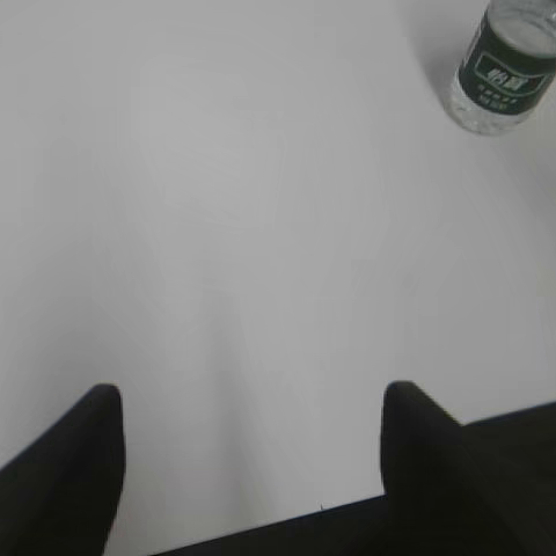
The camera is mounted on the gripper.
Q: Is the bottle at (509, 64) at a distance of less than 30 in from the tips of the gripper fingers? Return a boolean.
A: true
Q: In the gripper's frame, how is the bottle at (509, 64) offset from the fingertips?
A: right by 6.2 in, then up by 2.4 in, then forward by 10.5 in
